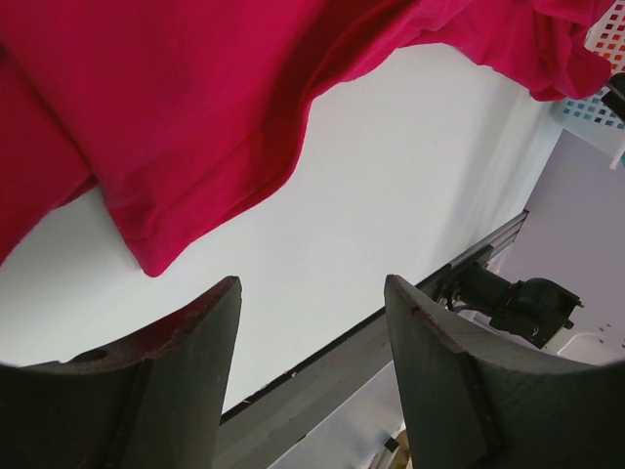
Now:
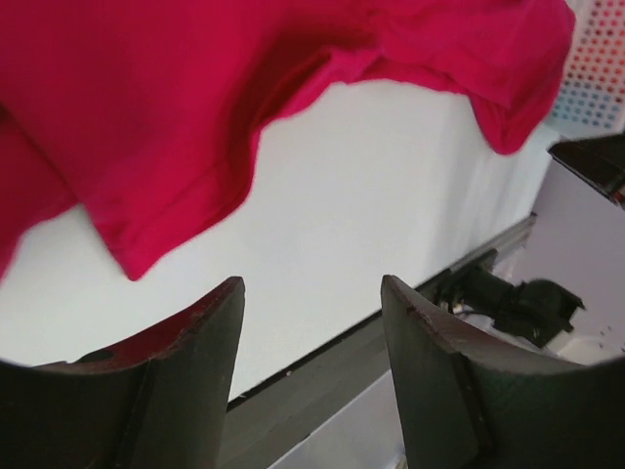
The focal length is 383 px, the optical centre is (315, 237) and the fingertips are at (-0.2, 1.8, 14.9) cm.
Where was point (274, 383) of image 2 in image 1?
[278, 386]
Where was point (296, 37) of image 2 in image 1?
out of view
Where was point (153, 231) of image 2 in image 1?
[178, 217]
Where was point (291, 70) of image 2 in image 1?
[360, 21]
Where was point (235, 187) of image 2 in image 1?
[275, 164]
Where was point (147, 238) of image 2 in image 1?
[168, 227]
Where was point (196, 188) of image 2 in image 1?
[227, 166]
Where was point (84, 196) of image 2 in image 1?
[105, 174]
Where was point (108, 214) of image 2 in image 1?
[127, 197]
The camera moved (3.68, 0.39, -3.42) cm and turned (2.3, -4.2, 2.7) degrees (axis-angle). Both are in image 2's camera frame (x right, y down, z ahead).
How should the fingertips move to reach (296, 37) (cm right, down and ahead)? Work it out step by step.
In image 1: out of view, so can't triangulate
Estimated depth ~ 18.5 cm
Right of the camera = (x - centre x) * depth / focal length = (296 - 315) * 18.5 / 383 = -0.9 cm
Down from the camera = (y - centre y) * depth / focal length = (37 - 237) * 18.5 / 383 = -9.7 cm
From the fingertips = (right, down, depth) - fingertips = (-0.9, -9.7, 18.5) - (-0.2, 1.8, 14.9) = (-0.7, -11.5, 3.6) cm
If I closed now, would that point be between the fingertips? no
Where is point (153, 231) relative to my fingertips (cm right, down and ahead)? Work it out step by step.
In image 1: (178, 217)
Lens distortion: small
With the camera's turn undone = (178, 217) rotated by (-2.3, 4.2, -2.7) degrees = (209, 238)
Parallax in x = 209 - 153 = 56 px
Pixels from centre = 209 - 315 = -106 px
Depth = (focal length * move right - pixels from centre * move ahead) / parallax = (383 * 3.68 - (-106) * (-3.42)) / 56 = (1409.44 - 362.52) / 56 = 1046.92 / 56 = 18.7 cm
Right of the camera = (x - centre x) * depth / focal length = (153 - 315) * 18.7 / 383 = -7.9 cm
Down from the camera = (y - centre y) * depth / focal length = (231 - 237) * 18.7 / 383 = -0.3 cm
From the fingertips = (right, down, depth) - fingertips = (-7.9, -0.3, 18.7) - (-0.2, 1.8, 14.9) = (-7.7, -2.1, 3.8) cm
If I closed now, would that point be between the fingertips? no
